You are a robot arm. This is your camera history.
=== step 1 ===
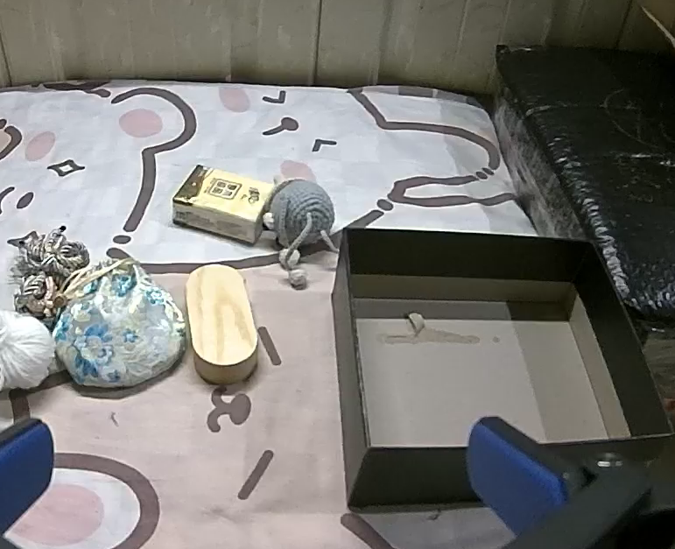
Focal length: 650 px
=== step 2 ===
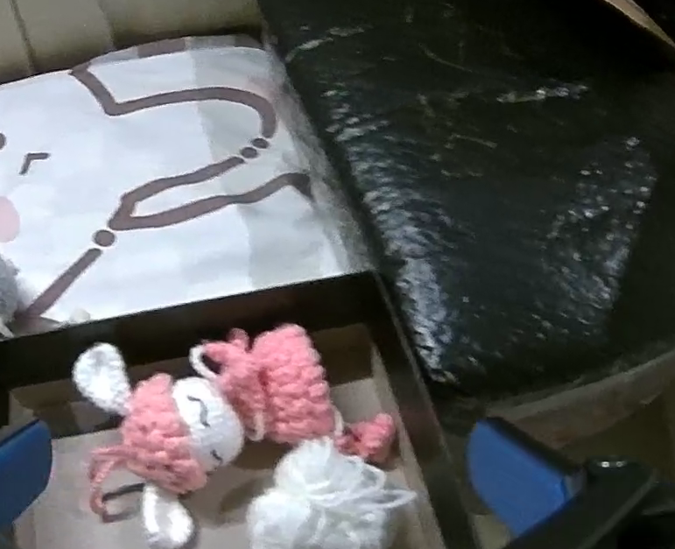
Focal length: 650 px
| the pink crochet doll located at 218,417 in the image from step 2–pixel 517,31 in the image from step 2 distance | 28.5 centimeters |
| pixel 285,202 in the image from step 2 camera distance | 40.1 centimeters |
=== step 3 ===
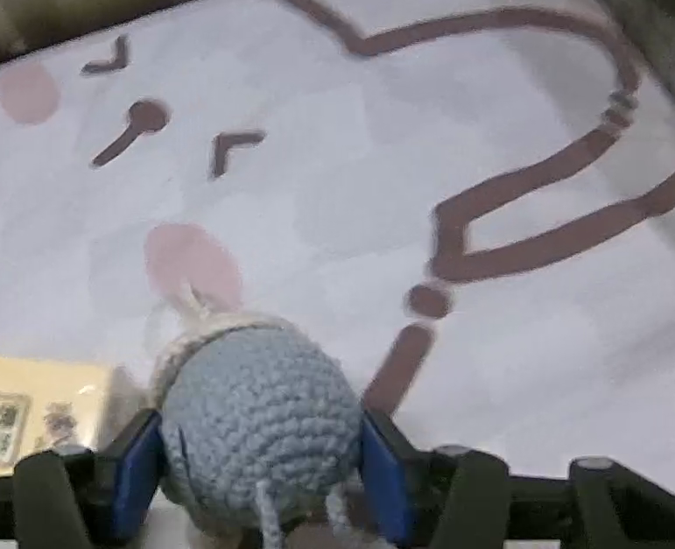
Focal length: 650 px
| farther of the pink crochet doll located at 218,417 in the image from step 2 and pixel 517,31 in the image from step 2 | pixel 517,31 in the image from step 2 |
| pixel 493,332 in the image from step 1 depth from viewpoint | 43.9 centimeters |
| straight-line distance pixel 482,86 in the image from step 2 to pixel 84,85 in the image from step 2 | 29.2 centimeters |
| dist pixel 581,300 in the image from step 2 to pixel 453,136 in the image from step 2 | 10.8 centimeters |
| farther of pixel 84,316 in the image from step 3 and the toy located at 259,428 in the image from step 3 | pixel 84,316 in the image from step 3 |
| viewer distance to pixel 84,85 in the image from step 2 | 44.9 centimeters |
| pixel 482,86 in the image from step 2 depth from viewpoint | 34.9 centimeters |
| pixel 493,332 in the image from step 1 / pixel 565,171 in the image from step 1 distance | 13.4 centimeters |
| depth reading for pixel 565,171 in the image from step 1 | 46.2 centimeters |
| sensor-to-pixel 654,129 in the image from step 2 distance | 33.7 centimeters |
